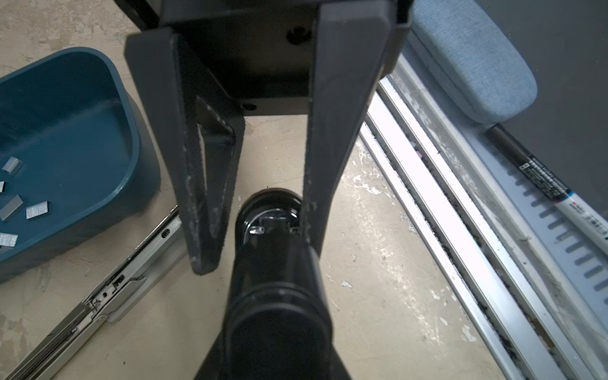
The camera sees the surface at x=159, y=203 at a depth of 25.4 centimeters.
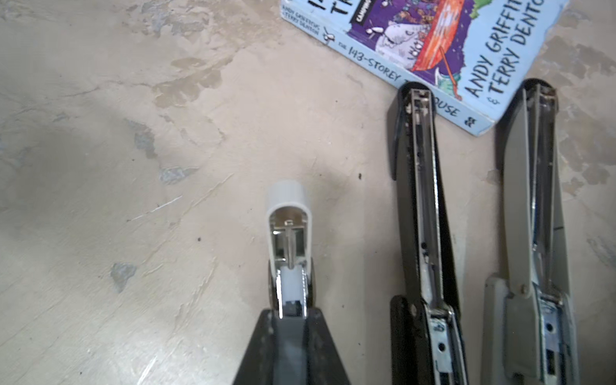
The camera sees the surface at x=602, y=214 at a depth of 20.2 centimeters.
